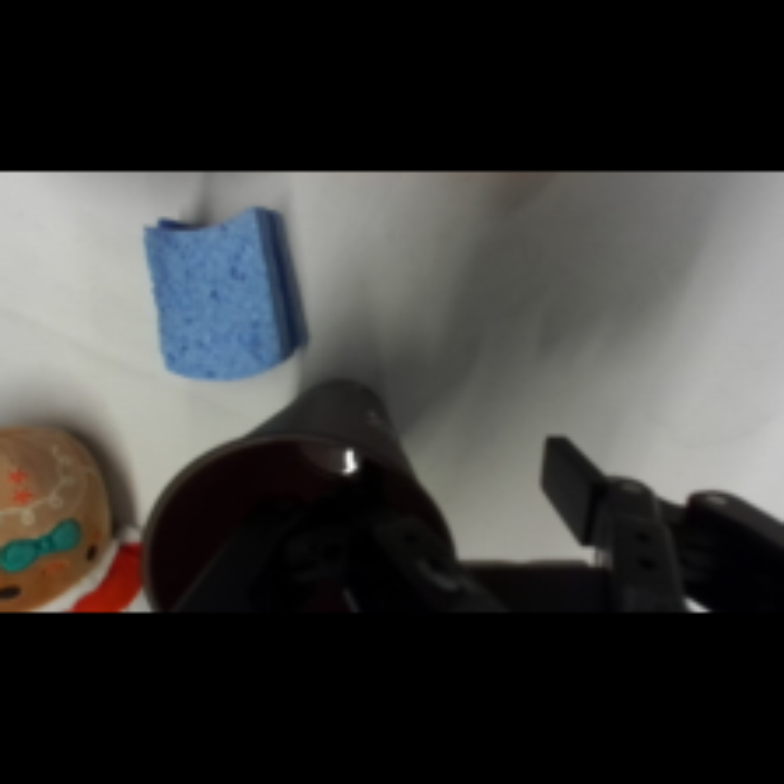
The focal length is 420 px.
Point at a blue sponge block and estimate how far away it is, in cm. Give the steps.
Position in the image: (222, 292)
Edge pixels: (214, 224), (239, 379)
Apparent span = sqrt((239 - 214)^2 + (379 - 224)^2) = 157 px
Real span: about 6.9 cm
Depth = focal length * real span / apparent span = 420 * 6.9 / 157 = 18.5 cm
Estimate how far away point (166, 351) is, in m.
0.201
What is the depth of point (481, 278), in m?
0.221
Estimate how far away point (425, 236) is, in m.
0.216
